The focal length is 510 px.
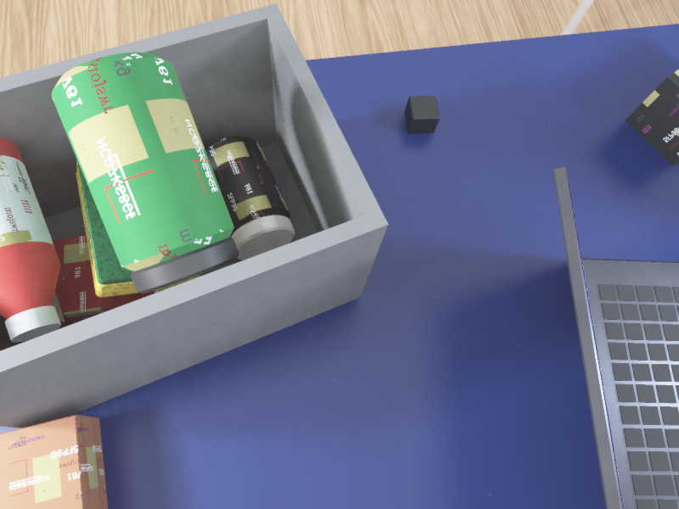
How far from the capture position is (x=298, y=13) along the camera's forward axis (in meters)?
1.49

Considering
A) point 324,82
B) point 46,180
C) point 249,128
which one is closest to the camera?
point 46,180

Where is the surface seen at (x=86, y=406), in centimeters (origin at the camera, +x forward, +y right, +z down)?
(43.3, -21.3, 12.8)

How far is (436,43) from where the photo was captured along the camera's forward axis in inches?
58.34

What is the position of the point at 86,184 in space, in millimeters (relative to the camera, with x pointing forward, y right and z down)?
(377, -186, -51)

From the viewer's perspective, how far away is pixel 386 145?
1.823 feet

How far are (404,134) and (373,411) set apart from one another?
29.4cm

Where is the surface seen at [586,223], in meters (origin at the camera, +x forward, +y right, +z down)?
(0.539, 0.259, -0.032)

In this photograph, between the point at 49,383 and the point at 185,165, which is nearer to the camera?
the point at 185,165

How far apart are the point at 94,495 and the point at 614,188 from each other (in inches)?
22.53

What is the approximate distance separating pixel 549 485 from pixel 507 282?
0.607 feet

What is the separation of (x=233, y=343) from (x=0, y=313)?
0.581ft

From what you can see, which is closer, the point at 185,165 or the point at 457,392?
the point at 185,165

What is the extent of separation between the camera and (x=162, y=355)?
1.282 ft

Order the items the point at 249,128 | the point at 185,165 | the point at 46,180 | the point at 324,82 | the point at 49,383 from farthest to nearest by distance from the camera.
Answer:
the point at 324,82 > the point at 249,128 > the point at 46,180 > the point at 49,383 > the point at 185,165

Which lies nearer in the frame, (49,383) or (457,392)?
(49,383)

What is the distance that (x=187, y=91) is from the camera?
0.42 meters

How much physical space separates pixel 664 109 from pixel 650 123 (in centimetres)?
2.3

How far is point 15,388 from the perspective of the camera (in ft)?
1.05

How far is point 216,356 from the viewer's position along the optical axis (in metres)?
0.46

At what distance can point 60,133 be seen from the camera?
0.41 meters

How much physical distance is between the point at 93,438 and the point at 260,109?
0.32 meters

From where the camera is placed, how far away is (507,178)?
1.810 feet
